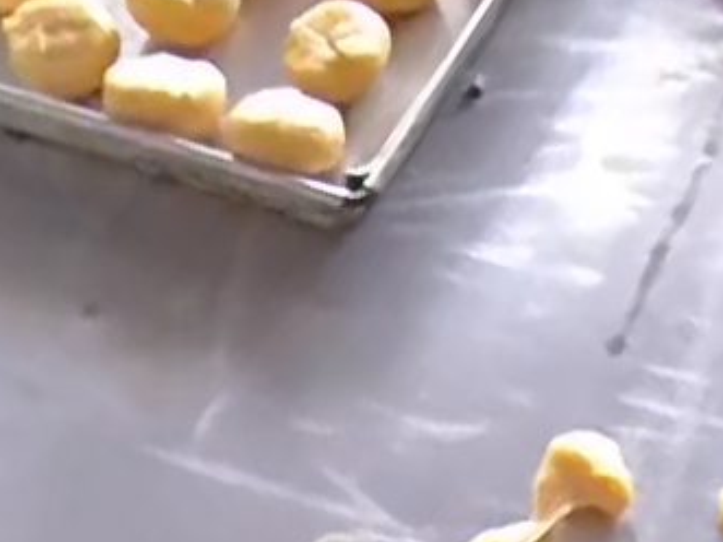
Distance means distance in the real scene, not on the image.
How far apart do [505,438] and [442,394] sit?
0.087 ft

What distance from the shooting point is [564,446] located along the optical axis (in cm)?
37.3

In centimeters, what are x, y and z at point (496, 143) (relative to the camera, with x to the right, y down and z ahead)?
(4.9, -4.7, 47.8)

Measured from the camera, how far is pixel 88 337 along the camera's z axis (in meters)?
0.434

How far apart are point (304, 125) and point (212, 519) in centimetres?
14.0

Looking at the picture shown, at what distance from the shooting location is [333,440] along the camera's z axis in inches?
15.74

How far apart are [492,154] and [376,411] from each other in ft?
0.385

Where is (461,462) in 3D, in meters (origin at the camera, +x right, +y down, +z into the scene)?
(0.030, 0.057, 0.391)

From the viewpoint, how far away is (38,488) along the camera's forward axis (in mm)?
399

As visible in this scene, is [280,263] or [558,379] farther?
[280,263]

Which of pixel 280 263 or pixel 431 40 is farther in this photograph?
pixel 431 40

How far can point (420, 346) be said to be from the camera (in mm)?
421

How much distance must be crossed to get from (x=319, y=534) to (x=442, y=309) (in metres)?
0.091

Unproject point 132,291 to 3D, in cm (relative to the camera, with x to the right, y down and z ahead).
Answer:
(-7.6, 0.7, 44.6)

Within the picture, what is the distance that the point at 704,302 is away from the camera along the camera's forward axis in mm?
417

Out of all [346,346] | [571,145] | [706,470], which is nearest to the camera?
[706,470]

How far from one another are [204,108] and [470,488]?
0.548 ft

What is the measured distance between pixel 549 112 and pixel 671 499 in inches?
6.62

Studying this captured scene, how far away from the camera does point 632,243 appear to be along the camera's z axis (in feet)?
1.432

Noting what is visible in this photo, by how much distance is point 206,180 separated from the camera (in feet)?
1.558

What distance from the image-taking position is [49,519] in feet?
1.287

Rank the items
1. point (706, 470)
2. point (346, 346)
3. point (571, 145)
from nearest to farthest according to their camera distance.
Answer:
point (706, 470) → point (346, 346) → point (571, 145)
